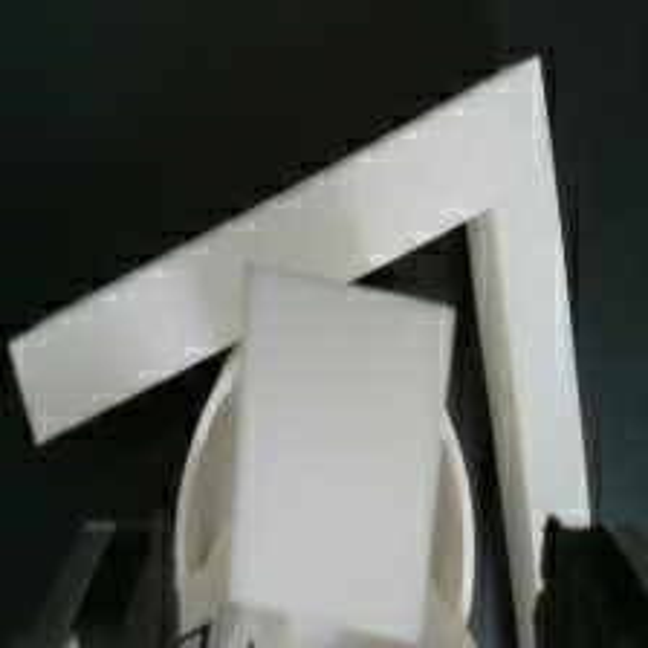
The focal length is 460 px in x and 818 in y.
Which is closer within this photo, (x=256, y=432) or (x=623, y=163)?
(x=256, y=432)

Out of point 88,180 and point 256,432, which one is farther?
point 88,180

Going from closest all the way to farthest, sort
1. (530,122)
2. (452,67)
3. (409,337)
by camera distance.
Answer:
(409,337) → (530,122) → (452,67)

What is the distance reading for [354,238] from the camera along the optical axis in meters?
0.140

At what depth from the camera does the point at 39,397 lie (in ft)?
0.472

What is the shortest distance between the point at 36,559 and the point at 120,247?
0.262 feet

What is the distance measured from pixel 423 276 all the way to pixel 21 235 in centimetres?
14.7

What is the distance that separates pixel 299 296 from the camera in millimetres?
74

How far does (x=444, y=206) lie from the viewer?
14.0 cm

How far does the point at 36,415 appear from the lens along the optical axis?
0.475 feet

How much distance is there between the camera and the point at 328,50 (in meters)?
0.162

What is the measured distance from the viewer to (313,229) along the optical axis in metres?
0.140

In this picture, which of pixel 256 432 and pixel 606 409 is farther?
pixel 606 409

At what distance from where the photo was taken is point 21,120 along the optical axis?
0.529 feet

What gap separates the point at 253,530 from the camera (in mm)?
78

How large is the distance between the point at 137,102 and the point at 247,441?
115 millimetres

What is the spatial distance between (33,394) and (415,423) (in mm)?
126

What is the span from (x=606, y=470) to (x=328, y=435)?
0.155 m

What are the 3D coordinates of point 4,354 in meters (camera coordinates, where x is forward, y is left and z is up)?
(0.170, 0.120, -0.007)

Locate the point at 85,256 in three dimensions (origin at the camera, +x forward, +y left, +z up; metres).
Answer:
(0.167, 0.089, 0.013)

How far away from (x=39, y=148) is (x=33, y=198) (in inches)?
0.40

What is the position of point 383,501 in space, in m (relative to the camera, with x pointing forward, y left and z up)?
(0.079, -0.009, -0.018)

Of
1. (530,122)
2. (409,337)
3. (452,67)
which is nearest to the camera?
(409,337)
